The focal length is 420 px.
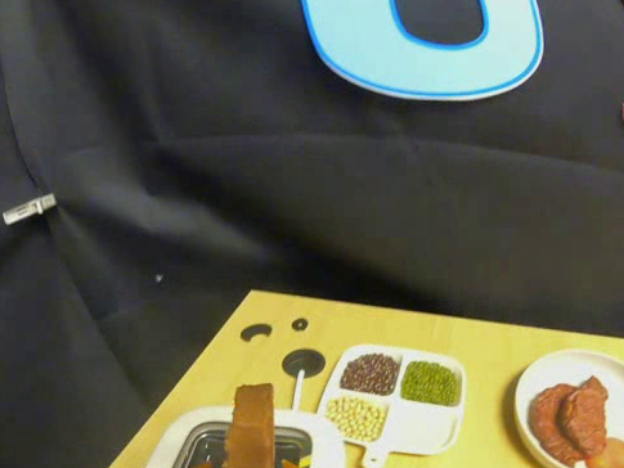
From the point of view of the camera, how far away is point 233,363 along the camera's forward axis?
52.5 cm

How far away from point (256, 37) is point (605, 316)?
26.73 inches

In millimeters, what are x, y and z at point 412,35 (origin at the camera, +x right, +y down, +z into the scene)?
(128, -282, 453)

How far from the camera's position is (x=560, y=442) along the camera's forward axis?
0.334m

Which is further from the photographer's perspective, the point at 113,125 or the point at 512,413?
the point at 113,125

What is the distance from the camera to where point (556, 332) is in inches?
20.95

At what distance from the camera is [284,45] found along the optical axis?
511 millimetres

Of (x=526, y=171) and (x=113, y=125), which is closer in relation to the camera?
(x=526, y=171)

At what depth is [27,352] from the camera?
2.006 ft

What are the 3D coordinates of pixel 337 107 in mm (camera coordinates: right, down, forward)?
(38, -193, 537)

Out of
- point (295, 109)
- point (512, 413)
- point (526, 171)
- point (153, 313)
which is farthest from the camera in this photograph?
point (153, 313)

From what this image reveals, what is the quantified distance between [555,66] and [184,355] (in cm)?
92.7

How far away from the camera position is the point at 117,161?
676 mm

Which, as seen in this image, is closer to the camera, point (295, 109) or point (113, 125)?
point (295, 109)

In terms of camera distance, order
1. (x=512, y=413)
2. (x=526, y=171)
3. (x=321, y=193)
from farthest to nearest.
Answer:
(x=321, y=193), (x=526, y=171), (x=512, y=413)

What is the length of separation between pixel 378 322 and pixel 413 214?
0.183 m

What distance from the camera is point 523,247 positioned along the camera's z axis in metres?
0.540

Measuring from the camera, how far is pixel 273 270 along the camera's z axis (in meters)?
0.705

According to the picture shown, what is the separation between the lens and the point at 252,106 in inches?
22.38

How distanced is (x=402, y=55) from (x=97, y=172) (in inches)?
21.42

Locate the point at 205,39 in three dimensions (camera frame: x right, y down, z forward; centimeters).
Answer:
(-13.7, -32.7, 53.2)

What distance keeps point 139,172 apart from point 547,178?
631mm

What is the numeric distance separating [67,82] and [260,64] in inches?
14.05
